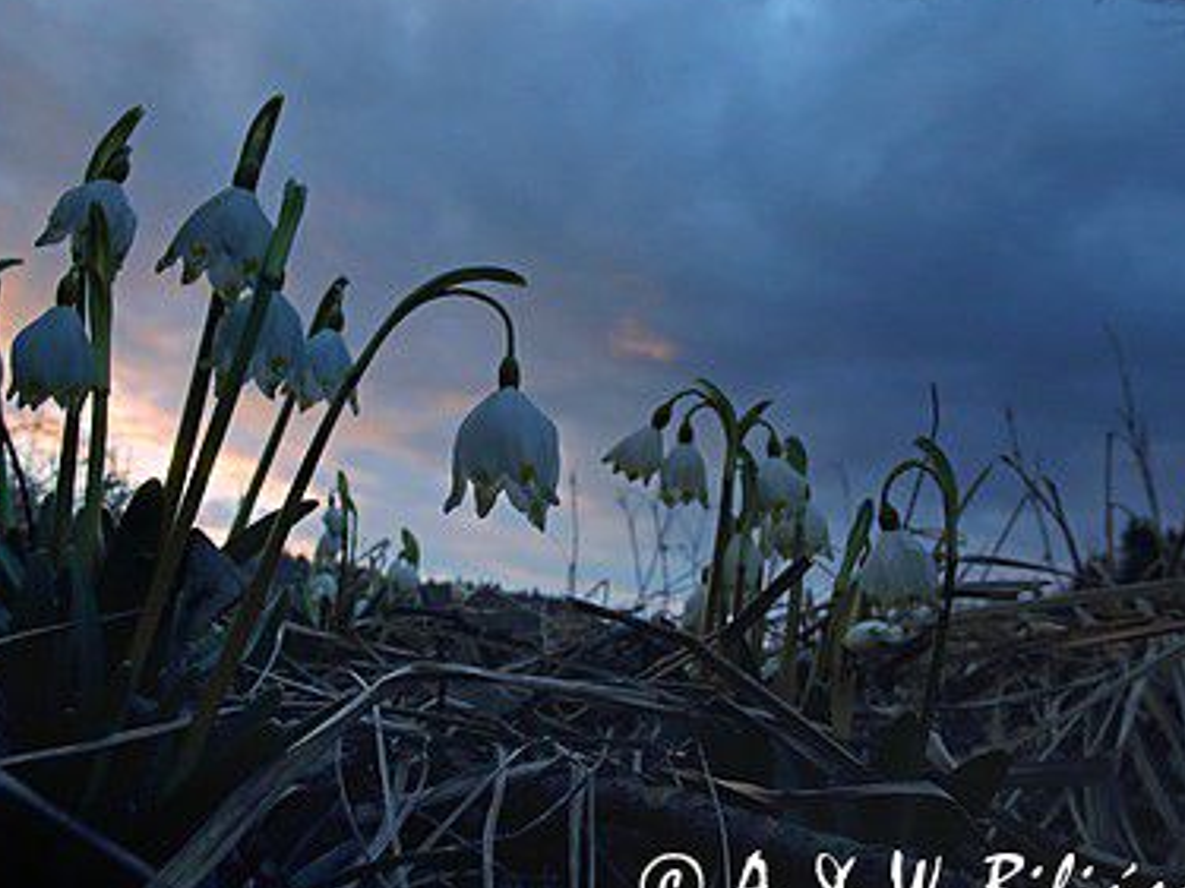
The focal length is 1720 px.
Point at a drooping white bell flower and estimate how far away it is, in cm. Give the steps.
Location: (507, 453)
Edges: (507, 361), (516, 510)
Size in the image = √((516 - 507)² + (510 - 361)²) = 149 px
Real size ≈ 2.7 cm
Distance from the camera = focal length · real size / size in the image = 1720 · 2.7 / 149 = 31.2 cm
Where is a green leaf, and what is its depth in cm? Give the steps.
Location: (134, 551)
Edges: (109, 614), (156, 481)
Size in the image = √((156 - 109)² + (614 - 481)²) = 141 px
Real size ≈ 2.6 cm
Distance from the camera = focal length · real size / size in the image = 1720 · 2.6 / 141 = 31.7 cm
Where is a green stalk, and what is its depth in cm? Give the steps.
Location: (210, 450)
Edges: (115, 715), (298, 184)
Size in the image = √((298 - 115)² + (715 - 184)²) = 562 px
Real size ≈ 9.0 cm
Distance from the camera = focal length · real size / size in the image = 1720 · 9.0 / 562 = 27.5 cm
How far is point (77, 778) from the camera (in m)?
0.278
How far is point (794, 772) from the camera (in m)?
0.331
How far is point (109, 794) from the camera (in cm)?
27.7
